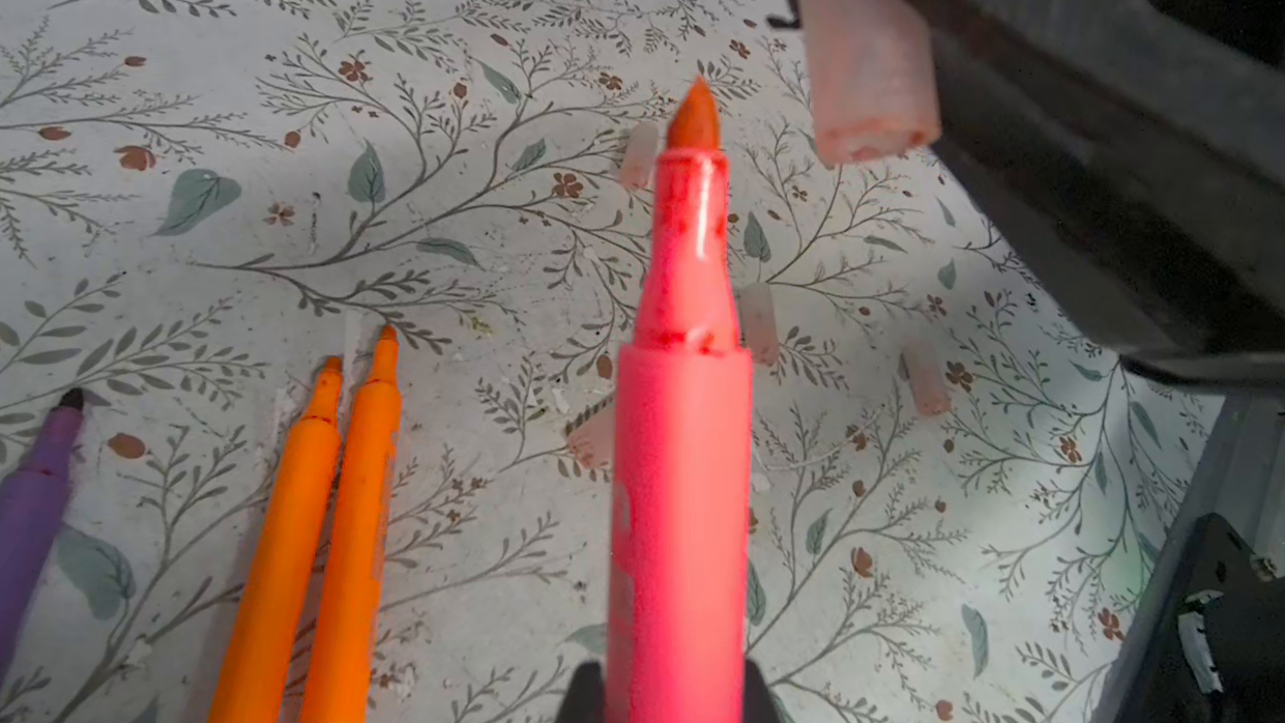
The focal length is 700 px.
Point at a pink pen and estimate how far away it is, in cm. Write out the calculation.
Location: (684, 365)
Edges: (612, 500), (747, 504)
Size in pixels = √((747 − 612)² + (504 − 500)²) = 135 px
Real size ≈ 1.3 cm
Depth = focal length × real size ÷ size in pixels = 700 × 1.3 ÷ 135 = 6.7 cm
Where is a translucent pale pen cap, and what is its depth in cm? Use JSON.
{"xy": [871, 71], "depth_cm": 8.7}
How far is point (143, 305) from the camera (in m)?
0.223
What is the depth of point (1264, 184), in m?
0.070
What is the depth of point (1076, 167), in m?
0.091
